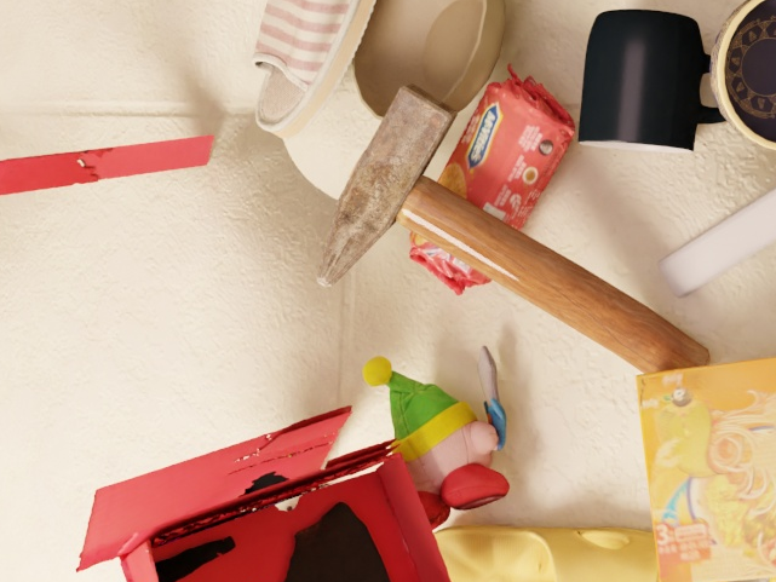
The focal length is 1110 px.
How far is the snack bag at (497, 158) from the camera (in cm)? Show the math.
Edge pixels: (541, 84), (472, 204)
Actual span ~ 10.8 cm
Span in pixels = sqrt((541 - 472)**2 + (204 - 84)**2) = 138 px
Depth = focal length * actual span / span in pixels = 1110 * 10.8 / 138 = 86.9 cm
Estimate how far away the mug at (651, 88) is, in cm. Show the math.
Edge pixels: (578, 118), (724, 118)
Actual span ~ 10.7 cm
Span in pixels = 724 - 578 = 146 px
Depth = focal length * actual span / span in pixels = 1110 * 10.7 / 146 = 81.3 cm
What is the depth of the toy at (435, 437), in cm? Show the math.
Edge pixels: (371, 358), (447, 521)
Actual span ~ 14.3 cm
Span in pixels = sqrt((447 - 371)**2 + (521 - 358)**2) = 180 px
Depth = focal length * actual span / span in pixels = 1110 * 14.3 / 180 = 88.2 cm
